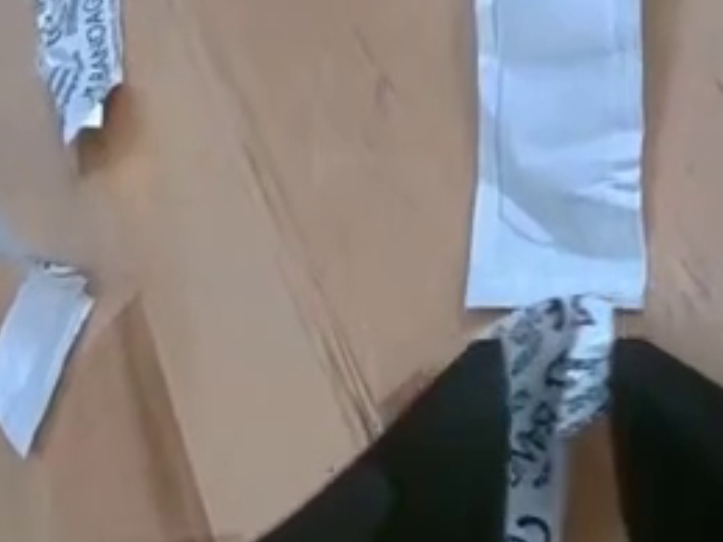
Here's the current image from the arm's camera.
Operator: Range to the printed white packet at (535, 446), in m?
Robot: about 0.122m
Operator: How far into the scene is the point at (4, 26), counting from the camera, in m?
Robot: about 0.257m
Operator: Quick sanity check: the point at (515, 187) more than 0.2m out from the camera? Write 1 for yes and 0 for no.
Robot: 0
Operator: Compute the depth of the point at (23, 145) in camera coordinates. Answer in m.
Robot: about 0.239m
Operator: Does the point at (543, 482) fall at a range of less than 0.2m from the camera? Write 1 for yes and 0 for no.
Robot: 1
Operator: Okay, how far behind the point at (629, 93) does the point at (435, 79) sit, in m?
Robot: about 0.027m
